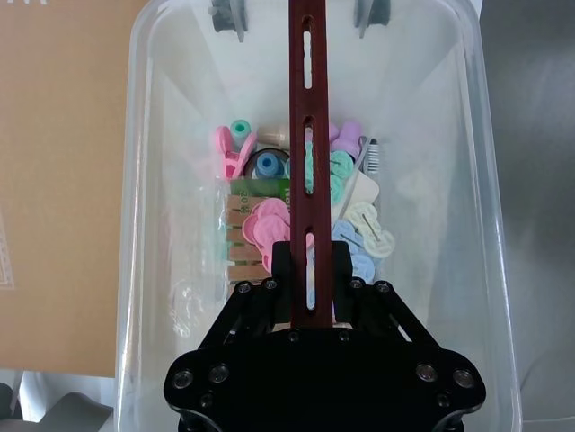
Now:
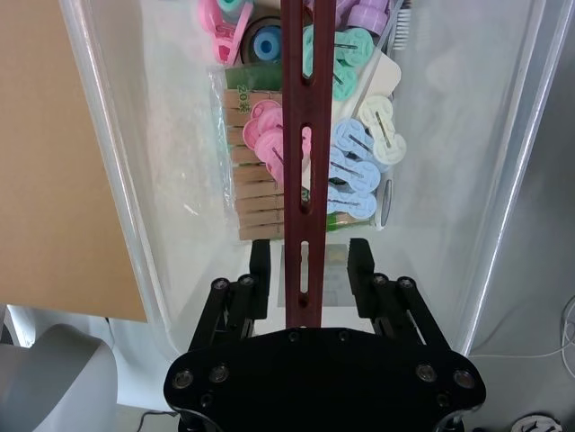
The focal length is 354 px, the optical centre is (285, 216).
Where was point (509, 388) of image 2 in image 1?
out of view
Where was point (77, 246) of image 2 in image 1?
[98, 304]
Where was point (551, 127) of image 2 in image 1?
[527, 179]
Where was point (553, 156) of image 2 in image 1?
[536, 205]
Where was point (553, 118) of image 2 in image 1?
[527, 171]
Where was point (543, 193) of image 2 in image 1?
[534, 240]
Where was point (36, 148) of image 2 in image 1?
[69, 216]
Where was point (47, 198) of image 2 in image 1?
[74, 260]
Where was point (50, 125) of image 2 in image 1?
[83, 196]
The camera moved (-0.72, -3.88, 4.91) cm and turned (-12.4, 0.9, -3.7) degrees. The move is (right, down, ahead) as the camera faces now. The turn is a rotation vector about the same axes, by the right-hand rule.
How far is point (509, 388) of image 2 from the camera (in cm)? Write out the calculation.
Match in image 1: out of view, so can't triangulate
Depth by eye ≈ 121.6 cm
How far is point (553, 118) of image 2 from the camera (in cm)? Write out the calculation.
Match in image 1: (527, 171)
Lens distortion: small
With the camera's turn undone = (527, 171) rotated by (12.4, -0.9, 3.7) degrees = (535, 107)
Shift in x = 535 − 553 = -18 px
Pixels from centre = 535 − 285 = 250 px
Depth = (focal length × move right − pixels from centre × move ahead) ÷ shift = (354 × (-0.72) − 250 × 4.91) ÷ (-18) = (-254.88 − 1227.5) ÷ (-18) = -1482.38 ÷ (-18) = 82.4 cm
